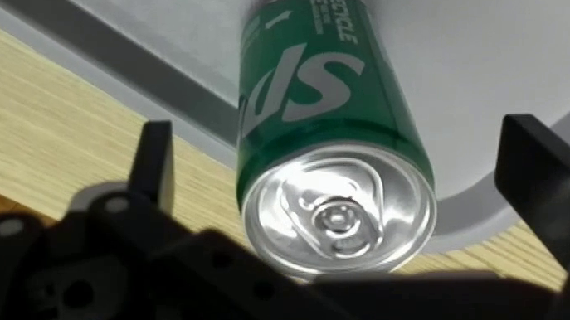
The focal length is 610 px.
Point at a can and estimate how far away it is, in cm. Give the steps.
Pixel: (336, 174)
Opposite edges: (238, 138), (411, 119)
Size in pixels = √((411 − 238)² + (138 − 119)²) = 174 px
Actual size ≈ 5.0 cm
Distance = focal length × actual size / size in pixels = 610 × 5.0 / 174 = 17.5 cm
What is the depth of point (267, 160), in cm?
16.5
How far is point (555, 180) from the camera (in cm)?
13.2
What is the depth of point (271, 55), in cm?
20.4
